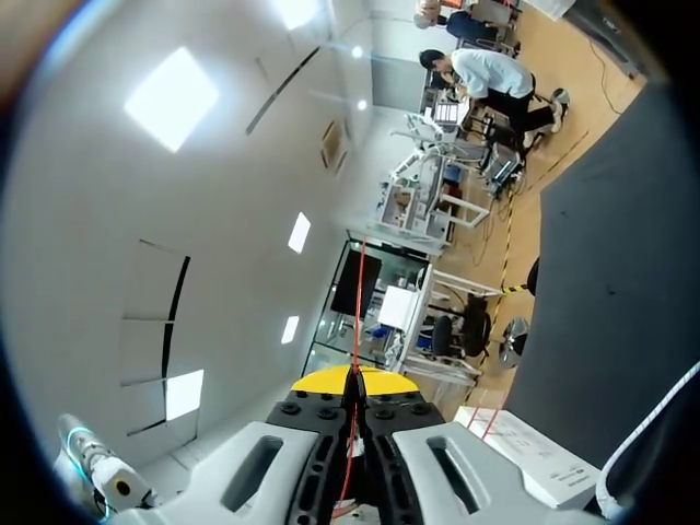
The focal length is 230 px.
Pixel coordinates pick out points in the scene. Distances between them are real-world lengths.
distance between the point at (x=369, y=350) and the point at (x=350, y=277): 3.89 meters
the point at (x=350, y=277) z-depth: 2.20 meters
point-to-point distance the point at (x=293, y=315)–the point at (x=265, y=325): 1.11 meters
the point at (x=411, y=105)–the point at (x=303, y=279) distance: 4.85 meters
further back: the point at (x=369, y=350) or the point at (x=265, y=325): the point at (x=369, y=350)
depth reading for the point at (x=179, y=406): 1.60 meters
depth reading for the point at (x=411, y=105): 4.53 meters
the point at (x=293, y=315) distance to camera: 4.50 meters
